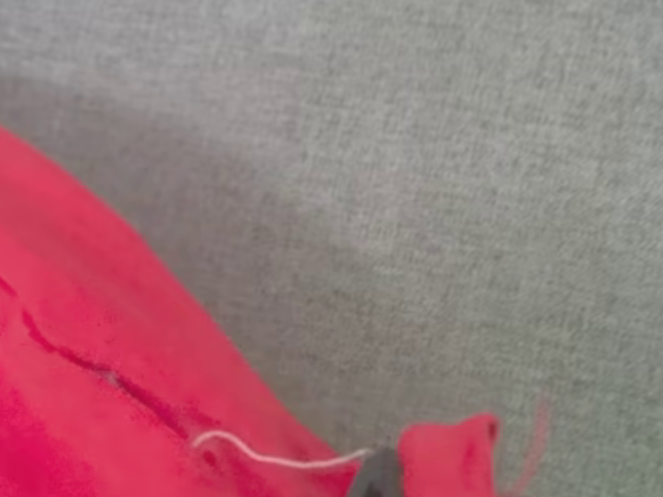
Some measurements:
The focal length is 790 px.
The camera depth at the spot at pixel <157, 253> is 17.2 centimeters.
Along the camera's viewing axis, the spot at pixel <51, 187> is 17.6 centimeters out.
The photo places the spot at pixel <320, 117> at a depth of 16.8 centimeters.
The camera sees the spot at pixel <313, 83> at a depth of 17.0 centimeters.
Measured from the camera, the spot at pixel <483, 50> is 16.2 centimeters away.
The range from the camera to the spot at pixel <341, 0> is 17.3 centimeters.
